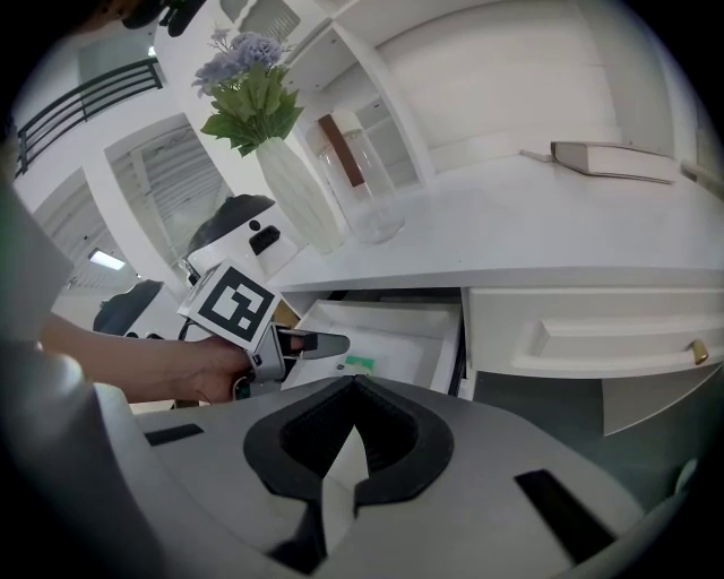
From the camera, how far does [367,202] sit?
17.5 centimetres

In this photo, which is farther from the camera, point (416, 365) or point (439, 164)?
point (439, 164)

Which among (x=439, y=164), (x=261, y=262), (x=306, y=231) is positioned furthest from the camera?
(x=261, y=262)

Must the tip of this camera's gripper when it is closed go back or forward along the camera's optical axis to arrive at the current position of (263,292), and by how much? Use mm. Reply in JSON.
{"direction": "forward", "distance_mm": 40}

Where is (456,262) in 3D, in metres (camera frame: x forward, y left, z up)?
(0.118, -0.073, 0.021)

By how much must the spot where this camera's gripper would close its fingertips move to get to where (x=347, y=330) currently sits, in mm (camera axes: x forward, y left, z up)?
(311, 20, -48)

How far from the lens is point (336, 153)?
5.58 inches

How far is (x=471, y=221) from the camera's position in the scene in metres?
0.15

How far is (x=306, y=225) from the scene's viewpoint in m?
0.26

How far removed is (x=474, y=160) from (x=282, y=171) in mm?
561

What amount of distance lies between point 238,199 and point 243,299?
30.29 inches

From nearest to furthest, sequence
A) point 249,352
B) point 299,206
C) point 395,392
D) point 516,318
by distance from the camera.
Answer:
1. point 395,392
2. point 516,318
3. point 249,352
4. point 299,206

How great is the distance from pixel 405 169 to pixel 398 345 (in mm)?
587

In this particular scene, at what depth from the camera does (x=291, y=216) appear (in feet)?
0.83

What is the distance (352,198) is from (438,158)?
50.8cm

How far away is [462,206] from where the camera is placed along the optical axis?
0.621ft

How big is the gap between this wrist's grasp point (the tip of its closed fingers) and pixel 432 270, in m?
0.10

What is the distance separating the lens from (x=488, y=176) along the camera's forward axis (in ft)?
0.80

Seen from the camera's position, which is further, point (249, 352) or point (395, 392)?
point (249, 352)

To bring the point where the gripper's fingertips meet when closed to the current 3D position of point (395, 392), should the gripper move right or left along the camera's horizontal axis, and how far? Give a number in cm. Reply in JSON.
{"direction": "right", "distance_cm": 2.7}

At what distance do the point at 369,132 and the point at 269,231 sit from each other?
1.923 feet

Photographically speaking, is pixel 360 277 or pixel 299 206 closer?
pixel 360 277

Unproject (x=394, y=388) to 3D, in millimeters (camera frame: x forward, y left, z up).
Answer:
(89, -20, -56)

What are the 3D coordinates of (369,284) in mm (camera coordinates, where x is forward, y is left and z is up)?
(168, -10, 6)

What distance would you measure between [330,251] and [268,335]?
0.18 meters

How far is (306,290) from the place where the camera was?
24.5cm

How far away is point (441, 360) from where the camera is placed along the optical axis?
0.601ft
